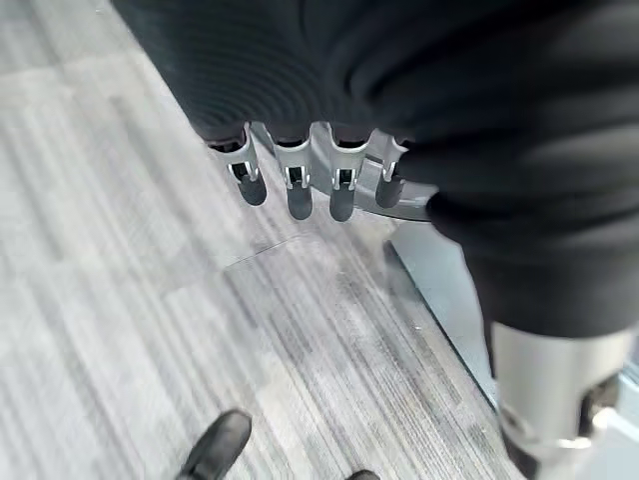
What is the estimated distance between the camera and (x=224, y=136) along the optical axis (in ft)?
0.327

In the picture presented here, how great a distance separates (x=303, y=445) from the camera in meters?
0.535

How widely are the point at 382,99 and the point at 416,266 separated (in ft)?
2.011

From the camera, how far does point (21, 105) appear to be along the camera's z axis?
1.846 feet

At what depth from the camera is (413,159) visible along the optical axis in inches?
2.84

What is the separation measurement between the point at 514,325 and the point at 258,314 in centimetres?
53.0

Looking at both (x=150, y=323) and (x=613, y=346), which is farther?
(x=150, y=323)

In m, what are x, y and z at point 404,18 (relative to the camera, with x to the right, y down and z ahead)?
(0.012, -0.038, 0.050)

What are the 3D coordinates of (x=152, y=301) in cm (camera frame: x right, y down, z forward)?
(-29.3, 7.3, 52.8)

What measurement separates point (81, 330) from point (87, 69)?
20.03 inches

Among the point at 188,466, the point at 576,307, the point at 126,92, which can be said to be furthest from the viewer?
the point at 126,92

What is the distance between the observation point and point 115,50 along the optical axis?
644mm

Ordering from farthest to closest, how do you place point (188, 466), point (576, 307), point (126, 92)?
point (126, 92) > point (188, 466) > point (576, 307)

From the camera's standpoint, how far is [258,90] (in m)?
0.073

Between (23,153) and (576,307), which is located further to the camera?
(23,153)

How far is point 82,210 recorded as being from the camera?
53.8 centimetres

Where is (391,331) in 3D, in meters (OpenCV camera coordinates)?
(0.130, 0.147, 0.625)

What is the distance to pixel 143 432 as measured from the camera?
1.542 feet

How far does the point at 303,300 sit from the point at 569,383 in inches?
21.28

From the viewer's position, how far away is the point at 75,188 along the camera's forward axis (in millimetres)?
546

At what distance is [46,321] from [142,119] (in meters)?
0.398

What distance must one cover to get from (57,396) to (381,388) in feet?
1.680
